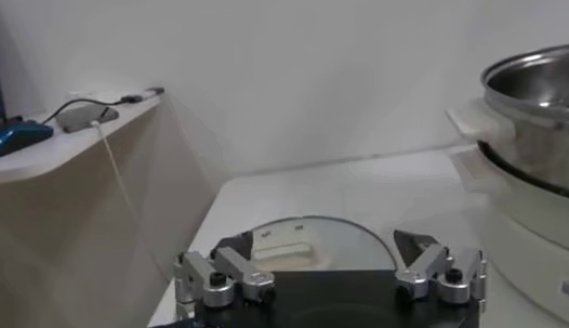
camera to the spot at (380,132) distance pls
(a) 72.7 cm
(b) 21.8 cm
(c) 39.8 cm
a
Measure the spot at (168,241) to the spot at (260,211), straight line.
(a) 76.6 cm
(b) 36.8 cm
b
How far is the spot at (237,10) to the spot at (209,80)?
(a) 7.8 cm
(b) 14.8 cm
b
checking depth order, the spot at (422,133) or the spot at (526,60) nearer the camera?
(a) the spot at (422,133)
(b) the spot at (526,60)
b
